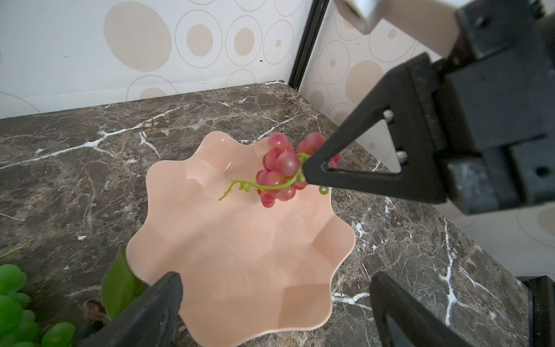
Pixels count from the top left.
### Horizontal direction for moving the big green leaf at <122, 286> to the fruit bowl at <257, 259>? (left/right)
right

### For the gripper to move toward the big green leaf, is the correct image-space direction up or down?
down

### So to get the big green leaf to the fruit bowl at <257, 259>, are we moving it closer to the camera or farther from the camera?
farther

